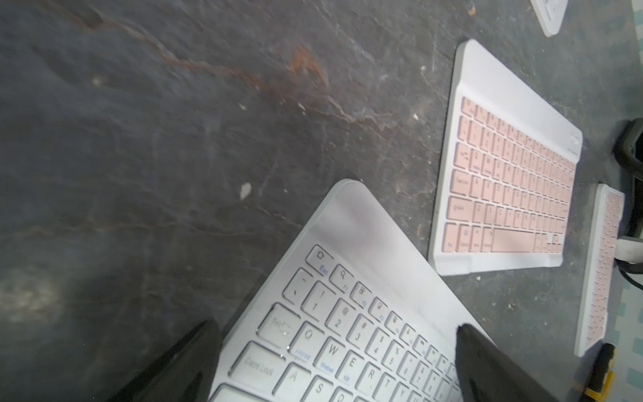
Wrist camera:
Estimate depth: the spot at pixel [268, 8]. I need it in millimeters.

98mm

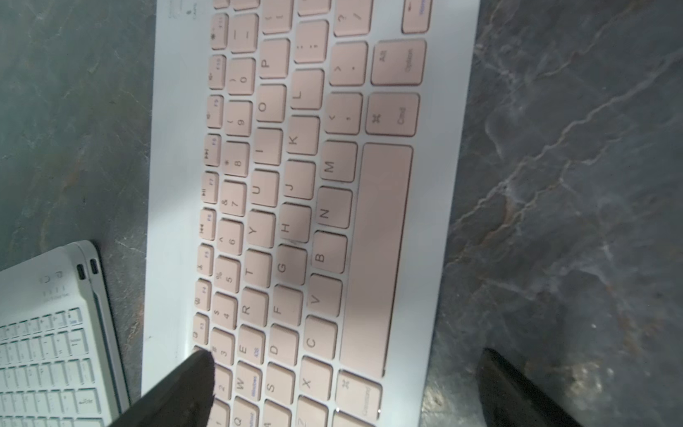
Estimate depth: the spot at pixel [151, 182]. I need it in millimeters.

160mm

